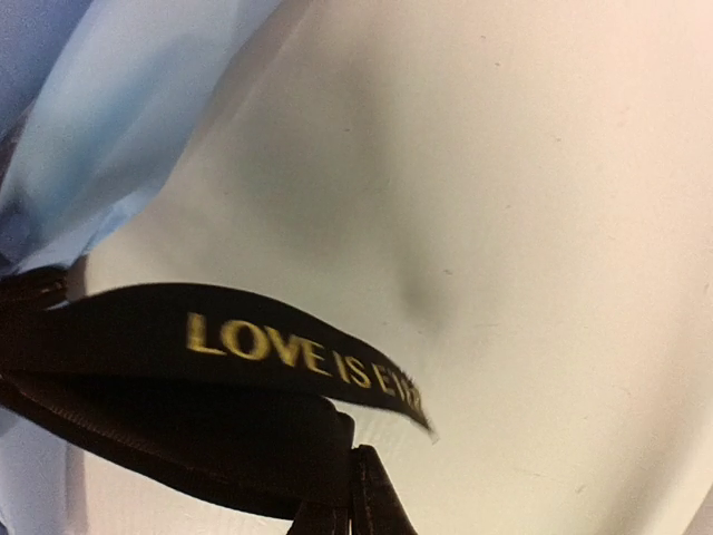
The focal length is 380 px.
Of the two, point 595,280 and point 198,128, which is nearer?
point 198,128

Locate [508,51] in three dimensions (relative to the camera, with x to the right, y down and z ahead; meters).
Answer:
(0.069, -0.093, 0.137)

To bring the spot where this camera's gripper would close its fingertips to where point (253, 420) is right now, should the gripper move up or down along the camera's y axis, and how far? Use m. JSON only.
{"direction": "up", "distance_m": 0.020}

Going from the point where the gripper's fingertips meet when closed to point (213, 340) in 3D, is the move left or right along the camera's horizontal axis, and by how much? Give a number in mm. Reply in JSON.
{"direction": "left", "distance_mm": 31}

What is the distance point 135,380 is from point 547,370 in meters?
0.161

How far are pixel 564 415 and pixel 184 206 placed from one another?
191 mm

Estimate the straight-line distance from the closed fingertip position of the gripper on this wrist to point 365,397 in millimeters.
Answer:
18

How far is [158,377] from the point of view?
0.066 m

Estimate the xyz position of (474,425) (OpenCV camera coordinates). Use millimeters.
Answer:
(54, 68, 151)

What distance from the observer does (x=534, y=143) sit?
0.143 metres

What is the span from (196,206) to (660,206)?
0.222 metres

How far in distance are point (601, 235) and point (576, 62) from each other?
0.083 metres

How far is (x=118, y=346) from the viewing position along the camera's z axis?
0.066 m

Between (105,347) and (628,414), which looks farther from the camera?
(628,414)

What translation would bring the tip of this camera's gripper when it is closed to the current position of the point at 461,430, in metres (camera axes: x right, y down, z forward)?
(0.046, 0.019, 0.057)

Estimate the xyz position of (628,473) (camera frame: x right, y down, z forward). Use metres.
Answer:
(0.178, 0.130, 0.174)

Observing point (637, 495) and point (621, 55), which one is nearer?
point (621, 55)

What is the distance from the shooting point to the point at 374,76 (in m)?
0.131

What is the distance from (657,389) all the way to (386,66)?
0.751 feet

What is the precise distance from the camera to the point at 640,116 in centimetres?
15.0

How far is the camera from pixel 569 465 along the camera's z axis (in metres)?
0.164

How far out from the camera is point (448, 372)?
0.481 feet

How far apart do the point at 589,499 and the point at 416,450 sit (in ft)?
0.442

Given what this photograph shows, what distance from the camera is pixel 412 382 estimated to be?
14.3cm

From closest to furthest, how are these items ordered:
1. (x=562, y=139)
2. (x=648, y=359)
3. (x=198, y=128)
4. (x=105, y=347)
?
(x=105, y=347)
(x=198, y=128)
(x=562, y=139)
(x=648, y=359)

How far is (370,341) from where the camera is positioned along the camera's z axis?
5.53 inches

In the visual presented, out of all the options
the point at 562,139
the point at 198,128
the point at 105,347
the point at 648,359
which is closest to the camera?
the point at 105,347
